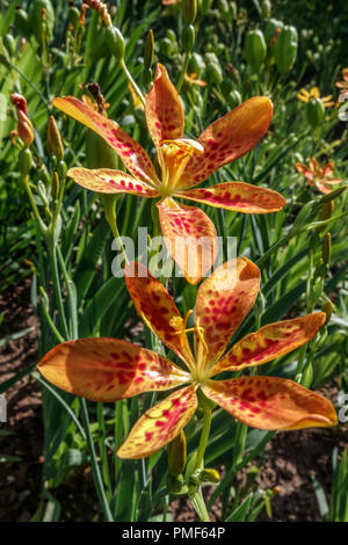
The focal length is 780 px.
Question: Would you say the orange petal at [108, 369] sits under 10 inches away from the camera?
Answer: yes

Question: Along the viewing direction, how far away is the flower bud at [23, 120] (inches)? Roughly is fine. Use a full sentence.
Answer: The range from the camera to the flower bud at [23, 120] is 6 inches.

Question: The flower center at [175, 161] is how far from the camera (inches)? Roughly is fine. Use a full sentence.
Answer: In this image, the depth of the flower center at [175, 161] is roughly 6 inches.

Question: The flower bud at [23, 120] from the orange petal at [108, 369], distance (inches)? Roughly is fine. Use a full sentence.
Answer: Measured in 3D, the distance from the flower bud at [23, 120] to the orange petal at [108, 369] is 2 inches.

